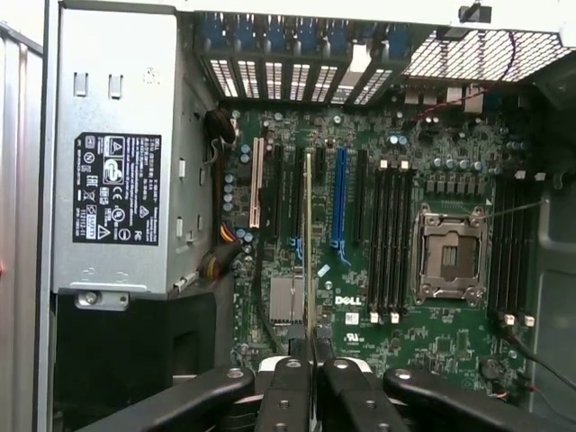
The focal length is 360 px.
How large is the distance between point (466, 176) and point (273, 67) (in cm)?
22.5

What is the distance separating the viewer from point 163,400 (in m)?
0.086

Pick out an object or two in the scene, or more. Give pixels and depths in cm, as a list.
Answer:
- motherboard [431, 350]: 36.3 cm
- empty processor socket [446, 255]: 35.8 cm

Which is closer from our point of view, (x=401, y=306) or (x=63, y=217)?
(x=63, y=217)

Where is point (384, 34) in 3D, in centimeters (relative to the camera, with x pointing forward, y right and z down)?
(23.7, 6.6, -12.5)

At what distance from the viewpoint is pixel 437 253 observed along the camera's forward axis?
357mm

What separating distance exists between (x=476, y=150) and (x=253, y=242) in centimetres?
24.5

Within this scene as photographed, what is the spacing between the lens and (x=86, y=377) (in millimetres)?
207

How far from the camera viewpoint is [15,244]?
0.361 m

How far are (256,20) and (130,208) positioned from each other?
0.479 feet

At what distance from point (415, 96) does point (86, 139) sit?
285 millimetres

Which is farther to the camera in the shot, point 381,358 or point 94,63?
point 381,358

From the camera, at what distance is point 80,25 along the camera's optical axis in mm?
201

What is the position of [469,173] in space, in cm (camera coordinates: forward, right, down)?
(35.8, 18.5, -4.8)

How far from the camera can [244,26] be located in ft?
0.763

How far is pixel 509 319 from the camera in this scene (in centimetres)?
34.4

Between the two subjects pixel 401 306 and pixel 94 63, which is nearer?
pixel 94 63

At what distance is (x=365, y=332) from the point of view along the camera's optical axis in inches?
14.19
